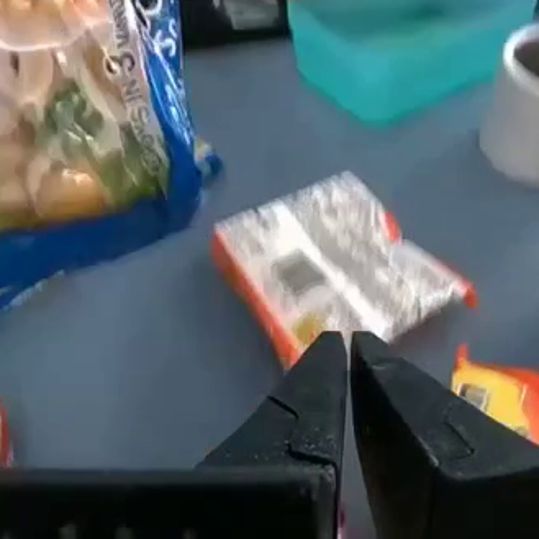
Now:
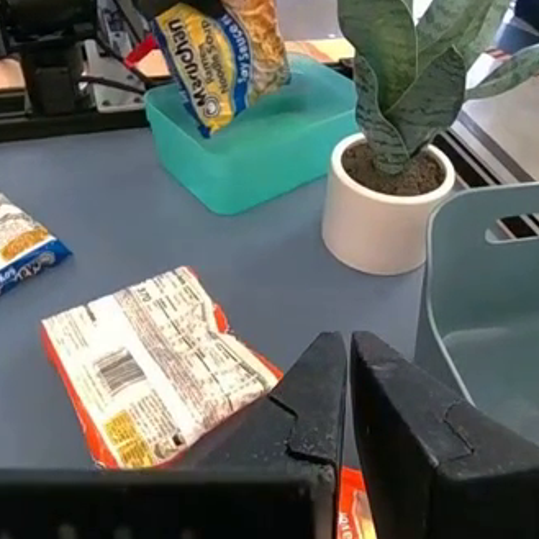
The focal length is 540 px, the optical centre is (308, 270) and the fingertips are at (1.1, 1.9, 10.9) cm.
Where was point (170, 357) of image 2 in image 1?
[351, 261]
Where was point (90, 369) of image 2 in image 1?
[270, 272]
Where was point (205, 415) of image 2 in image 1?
[396, 317]
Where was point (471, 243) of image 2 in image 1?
out of view
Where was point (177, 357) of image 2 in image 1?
[358, 262]
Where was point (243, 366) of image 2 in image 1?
[427, 270]
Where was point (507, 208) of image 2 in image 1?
out of view
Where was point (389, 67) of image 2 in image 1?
out of view
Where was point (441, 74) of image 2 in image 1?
out of view
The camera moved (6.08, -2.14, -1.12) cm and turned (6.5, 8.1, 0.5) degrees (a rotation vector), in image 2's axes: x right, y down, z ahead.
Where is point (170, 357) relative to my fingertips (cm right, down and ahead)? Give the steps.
In image 1: (351, 261)
Lens distortion: small
Corrected for the turn = (351, 261) rotated by (-6.5, -8.1, -0.5) degrees = (275, 322)
Shift in x = 275 - 170 = 105 px
Pixels from centre = 275 - 308 = -33 px
Depth = (focal length * move right - pixels from centre * move ahead) / shift = (540 * 6.08 - (-33) * (-1.12)) / 105 = (3283.2 - 36.96) / 105 = 3246.24 / 105 = 30.9 cm
Right of the camera = (x - centre x) * depth / focal length = (170 - 308) * 30.9 / 540 = -7.9 cm
Down from the camera = (y - centre y) * depth / focal length = (357 - 270) * 30.9 / 540 = 5.0 cm
Offset = (right, down, depth) - fingertips = (-7.9, 5.0, 30.9) - (1.1, 1.9, 10.9) = (-9.0, 3.1, 20.0) cm
Between the fingers? no
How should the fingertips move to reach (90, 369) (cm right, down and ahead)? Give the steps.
In image 1: (270, 272)
Lens distortion: small
Corrected for the turn = (270, 272) rotated by (-6.5, -8.1, -0.5) degrees = (192, 335)
Shift in x = 192 - 90 = 102 px
Pixels from centre = 192 - 308 = -116 px
Depth = (focal length * move right - pixels from centre * move ahead) / shift = (540 * 6.08 - (-116) * (-1.12)) / 102 = (3283.2 - 129.92) / 102 = 3153.28 / 102 = 30.9 cm
Right of the camera = (x - centre x) * depth / focal length = (90 - 308) * 30.9 / 540 = -12.5 cm
Down from the camera = (y - centre y) * depth / focal length = (369 - 270) * 30.9 / 540 = 5.7 cm
Offset = (right, down, depth) - fingertips = (-12.5, 5.7, 30.9) - (1.1, 1.9, 10.9) = (-13.6, 3.8, 20.0) cm
Between the fingers? no
